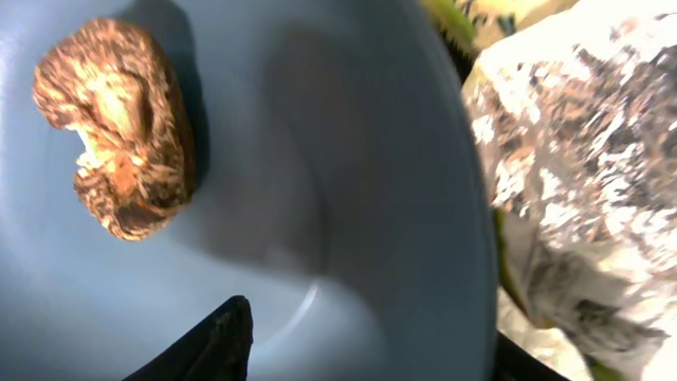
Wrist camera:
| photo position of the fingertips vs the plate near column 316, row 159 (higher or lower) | Lower |
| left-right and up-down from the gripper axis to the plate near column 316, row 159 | Left: 0.006 m and up: 0.037 m |
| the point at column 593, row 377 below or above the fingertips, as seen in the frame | Below |
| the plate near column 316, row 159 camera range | 0.100 m |
